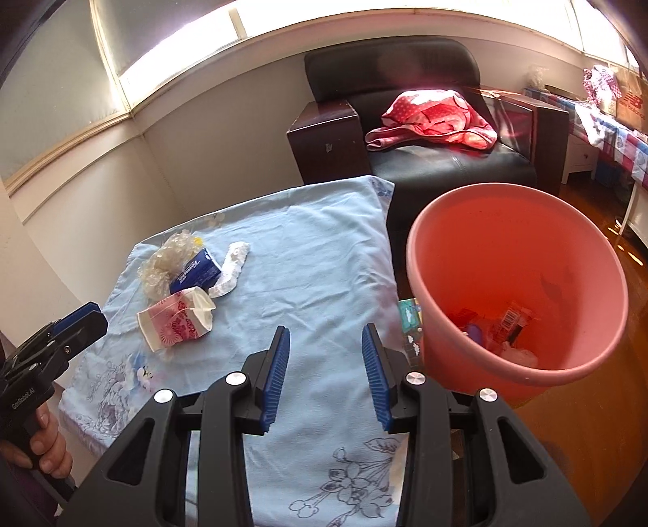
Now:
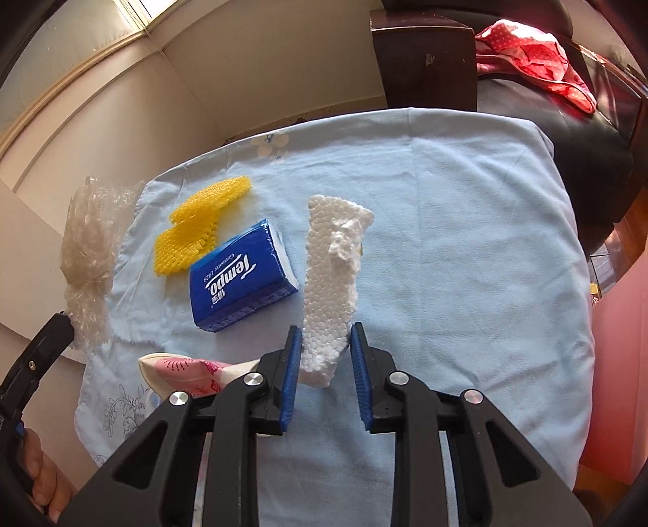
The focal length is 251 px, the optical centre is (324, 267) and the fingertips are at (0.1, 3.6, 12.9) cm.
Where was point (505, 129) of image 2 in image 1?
[344, 186]
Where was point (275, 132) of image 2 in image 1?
[218, 212]
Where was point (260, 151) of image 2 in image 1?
[209, 224]
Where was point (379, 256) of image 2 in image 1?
[257, 264]
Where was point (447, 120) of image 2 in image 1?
[309, 191]
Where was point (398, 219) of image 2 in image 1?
[269, 247]
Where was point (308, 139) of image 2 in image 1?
[234, 215]
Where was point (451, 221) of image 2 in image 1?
[295, 243]
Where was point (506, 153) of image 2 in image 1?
[341, 200]
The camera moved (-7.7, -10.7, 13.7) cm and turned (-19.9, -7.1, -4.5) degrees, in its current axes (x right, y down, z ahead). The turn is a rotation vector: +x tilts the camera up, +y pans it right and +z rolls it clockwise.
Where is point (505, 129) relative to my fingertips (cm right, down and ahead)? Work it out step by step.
Match in image 1: (344, 186)
Lens distortion: too large to triangulate
Estimated depth ≈ 15.5 cm
Right of the camera ≈ 16.2 cm
Down from the camera ≈ -12.4 cm
From the fingertips = (right, down, depth) − fingertips = (16.2, -12.4, 15.5) − (0.1, 3.6, 12.9) = (16.1, -16.0, 2.6) cm
If I closed now, would that point be between the fingertips? no
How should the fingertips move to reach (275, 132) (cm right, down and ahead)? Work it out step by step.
Match in image 1: (218, 212)
Lens distortion: too large to triangulate
Estimated depth ≈ 24.3 cm
Right of the camera ≈ -5.4 cm
Down from the camera ≈ -14.8 cm
From the fingertips = (right, down, depth) − fingertips = (-5.4, -14.8, 24.3) − (0.1, 3.6, 12.9) = (-5.5, -18.4, 11.4) cm
If I closed now, would that point be between the fingertips? no
